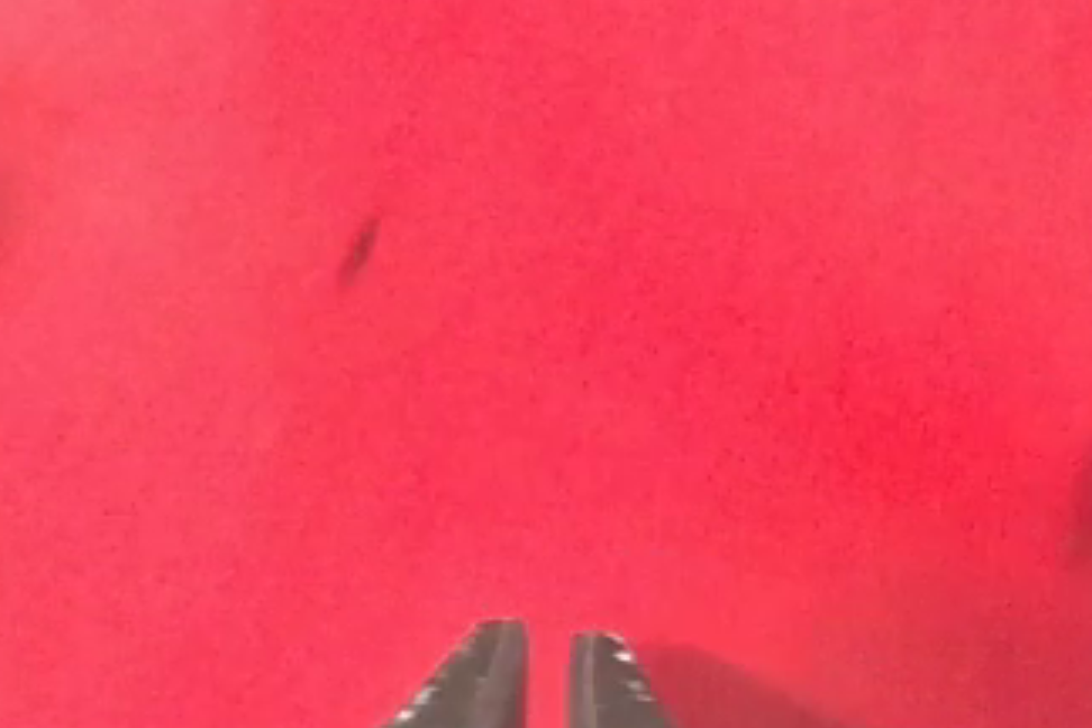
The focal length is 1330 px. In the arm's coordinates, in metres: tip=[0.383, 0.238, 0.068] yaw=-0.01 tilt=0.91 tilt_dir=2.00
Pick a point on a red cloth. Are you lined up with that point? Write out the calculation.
Red cloth: at (908, 207)
Going straight down, the gripper lands at: (699, 616)
Error right in the picture ≈ 0.027 m
Error up in the picture ≈ 0.055 m
Picture right, in the arm's axes = (cos(yaw), sin(yaw)) = (cos(-0.01), sin(-0.01)) = (1.000, -0.010)
Picture up, in the arm's axes = (-sin(yaw), cos(yaw)) = (0.010, 1.000)
Move = error right * picture right + error up * picture up = 0.027 * (1.000, -0.010) + 0.055 * (0.010, 1.000) = (0.028, 0.055) m
Target = tip + move = (0.383, 0.238) + (0.028, 0.055) = (0.411, 0.293) m
Length of the move = sqrt(0.028^2 + 0.055^2) = 0.062 m
Lined up (within 0.02 m)? 0.062 >= 0.02, so no
